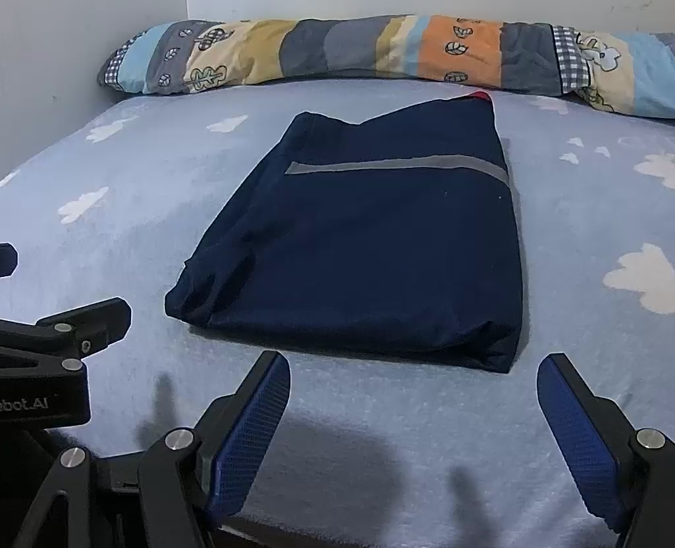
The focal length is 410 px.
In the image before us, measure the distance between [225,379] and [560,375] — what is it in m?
0.229

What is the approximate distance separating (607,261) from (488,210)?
122 mm

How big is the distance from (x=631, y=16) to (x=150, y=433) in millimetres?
1511

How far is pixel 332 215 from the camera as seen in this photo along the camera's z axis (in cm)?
33.1

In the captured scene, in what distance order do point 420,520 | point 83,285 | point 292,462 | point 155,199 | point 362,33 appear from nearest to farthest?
point 420,520, point 292,462, point 83,285, point 155,199, point 362,33

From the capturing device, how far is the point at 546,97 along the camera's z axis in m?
0.654

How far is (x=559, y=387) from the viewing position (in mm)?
94

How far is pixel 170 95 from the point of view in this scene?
92.4 cm

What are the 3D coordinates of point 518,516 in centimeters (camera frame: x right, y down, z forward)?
(9.6, 14.2, 18.5)

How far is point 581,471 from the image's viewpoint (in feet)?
0.251

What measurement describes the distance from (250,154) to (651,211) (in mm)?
515

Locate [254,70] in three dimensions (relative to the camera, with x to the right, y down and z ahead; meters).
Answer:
(-0.203, -0.452, 0.824)

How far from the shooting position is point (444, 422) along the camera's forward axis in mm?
230

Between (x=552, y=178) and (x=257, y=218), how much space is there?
331 millimetres

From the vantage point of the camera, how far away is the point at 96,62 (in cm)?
90.6

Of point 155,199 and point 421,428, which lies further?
point 155,199

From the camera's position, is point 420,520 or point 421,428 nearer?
point 420,520

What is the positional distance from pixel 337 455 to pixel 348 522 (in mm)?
42

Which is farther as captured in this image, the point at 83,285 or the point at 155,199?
the point at 155,199

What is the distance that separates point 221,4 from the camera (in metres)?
1.190

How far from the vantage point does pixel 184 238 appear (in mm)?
399

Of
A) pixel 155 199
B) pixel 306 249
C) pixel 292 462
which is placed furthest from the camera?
pixel 155 199

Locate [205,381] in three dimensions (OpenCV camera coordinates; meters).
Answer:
(-0.095, 0.076, 0.272)
